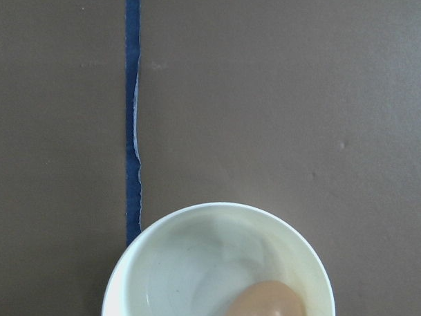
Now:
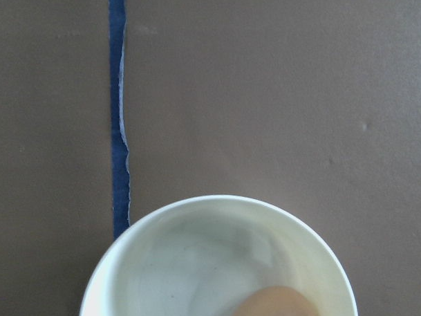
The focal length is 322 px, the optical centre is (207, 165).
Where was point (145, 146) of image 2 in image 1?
[155, 160]
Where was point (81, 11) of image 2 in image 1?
[101, 44]
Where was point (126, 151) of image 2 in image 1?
[139, 164]
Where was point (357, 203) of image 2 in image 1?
[336, 211]
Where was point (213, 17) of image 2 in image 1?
[215, 51]
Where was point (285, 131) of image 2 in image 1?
[275, 148]
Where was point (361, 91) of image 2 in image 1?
[340, 115]
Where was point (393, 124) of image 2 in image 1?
[366, 144]
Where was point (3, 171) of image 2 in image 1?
[30, 180]
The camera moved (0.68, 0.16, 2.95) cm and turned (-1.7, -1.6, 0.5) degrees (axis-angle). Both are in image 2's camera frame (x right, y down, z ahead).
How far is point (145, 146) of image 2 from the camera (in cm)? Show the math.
Match in image 1: (155, 160)
Lens distortion: small
Corrected for the turn = (155, 160) rotated by (1.7, 1.6, -0.5) degrees = (164, 151)
Shift in x = 164 - 145 = 19 px
Pixels from centre = 164 - 207 = -43 px
Depth = (focal length × move right - pixels from centre × move ahead) / shift = (322 × 0.68 - (-43) × 2.95) / 19 = (218.96 - (-126.85)) / 19 = 345.81 / 19 = 18.2 cm
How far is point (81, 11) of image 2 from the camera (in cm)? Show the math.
Match in image 1: (101, 44)
Lens distortion: small
Corrected for the turn = (101, 44) rotated by (1.7, 1.6, -0.5) degrees = (109, 35)
Shift in x = 109 - 81 = 28 px
Pixels from centre = 109 - 207 = -98 px
Depth = (focal length × move right - pixels from centre × move ahead) / shift = (322 × 0.68 - (-98) × 2.95) / 28 = (218.96 - (-289.1)) / 28 = 508.06 / 28 = 18.1 cm
